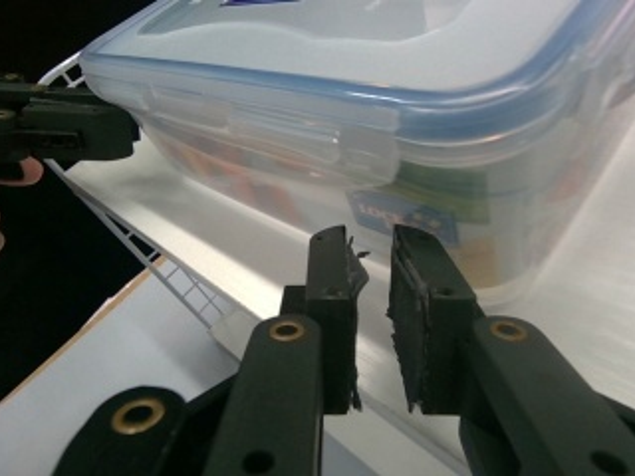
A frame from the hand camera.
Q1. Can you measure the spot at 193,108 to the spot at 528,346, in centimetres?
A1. Just about 11.9 cm.

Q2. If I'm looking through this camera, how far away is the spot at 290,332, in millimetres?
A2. Close to 71 mm.

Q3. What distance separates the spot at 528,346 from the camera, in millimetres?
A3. It's about 64 mm away.

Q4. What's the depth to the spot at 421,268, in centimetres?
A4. I'd say 8.2 cm.

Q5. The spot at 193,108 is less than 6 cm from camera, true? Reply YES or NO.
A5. NO

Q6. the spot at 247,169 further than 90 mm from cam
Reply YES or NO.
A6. YES

